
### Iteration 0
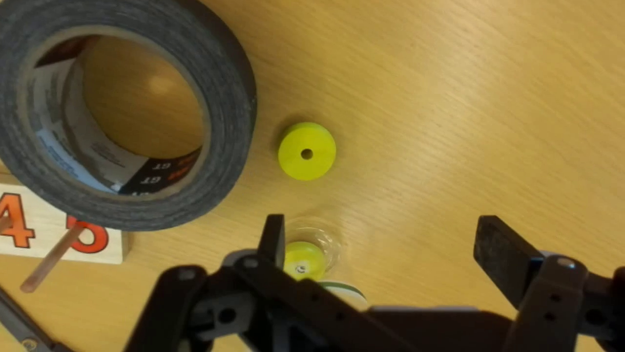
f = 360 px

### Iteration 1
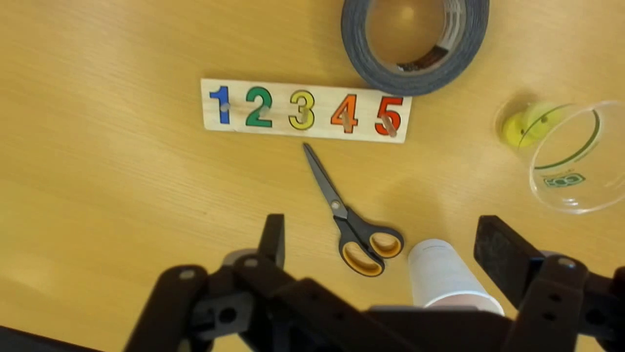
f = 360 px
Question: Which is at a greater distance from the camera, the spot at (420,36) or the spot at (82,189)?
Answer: Probably the spot at (82,189).

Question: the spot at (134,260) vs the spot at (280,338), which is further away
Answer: The spot at (134,260), by depth.

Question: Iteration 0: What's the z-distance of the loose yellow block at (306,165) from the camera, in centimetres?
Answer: I'd say 22.2 cm.

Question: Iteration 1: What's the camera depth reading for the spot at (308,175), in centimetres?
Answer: Close to 41.7 cm.

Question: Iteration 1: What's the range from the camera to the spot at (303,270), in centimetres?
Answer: 47.4 cm.

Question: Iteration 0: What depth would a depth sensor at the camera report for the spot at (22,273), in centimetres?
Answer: About 25.6 cm from the camera.

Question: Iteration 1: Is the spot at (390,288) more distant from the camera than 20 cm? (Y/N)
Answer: Y

